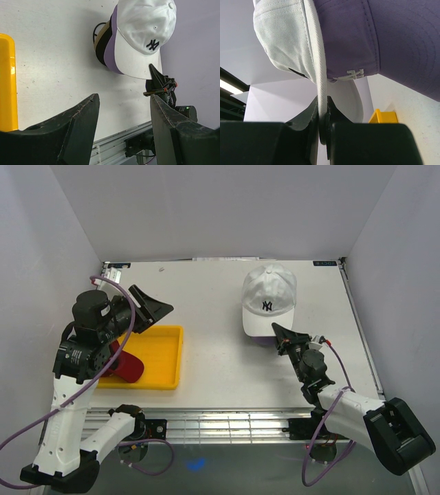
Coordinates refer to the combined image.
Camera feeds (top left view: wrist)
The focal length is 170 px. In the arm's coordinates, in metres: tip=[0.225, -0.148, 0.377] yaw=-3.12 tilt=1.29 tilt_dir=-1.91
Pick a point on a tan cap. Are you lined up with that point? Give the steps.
Tan cap: at (98, 39)
Going straight down, the gripper lands at: (15, 108)
Gap right in the picture ~ 0.202 m
Gap up in the picture ~ 0.231 m
Picture right, in the arm's axes = (cos(yaw), sin(yaw)) = (cos(-3.12), sin(-3.12)) = (-1.000, -0.022)
Picture up, in the arm's axes = (-sin(yaw), cos(yaw)) = (0.022, -1.000)
Move = gap right * picture right + gap up * picture up = 0.202 * (-1.000, -0.022) + 0.231 * (0.022, -1.000) = (-0.197, -0.235) m
Target = tip + move = (0.225, -0.148) + (-0.197, -0.235) = (0.028, -0.383) m
Length of the move = sqrt((-0.197)**2 + (-0.235)**2) = 0.307 m
Lined up (within 0.02 m)? 0.307 >= 0.02, so no
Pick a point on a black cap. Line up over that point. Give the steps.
Black cap: at (98, 55)
Going straight down, the gripper lands at: (15, 108)
Gap right in the picture ~ 0.227 m
Gap up in the picture ~ 0.188 m
Picture right, in the arm's axes = (cos(yaw), sin(yaw)) = (cos(-3.12), sin(-3.12)) = (-1.000, -0.022)
Picture up, in the arm's axes = (-sin(yaw), cos(yaw)) = (0.022, -1.000)
Move = gap right * picture right + gap up * picture up = 0.227 * (-1.000, -0.022) + 0.188 * (0.022, -1.000) = (-0.223, -0.193) m
Target = tip + move = (0.225, -0.148) + (-0.223, -0.193) = (0.002, -0.341) m
Length of the move = sqrt((-0.223)**2 + (-0.193)**2) = 0.295 m
Lined up before the move (within 0.02 m)? 0.295 >= 0.02, so no
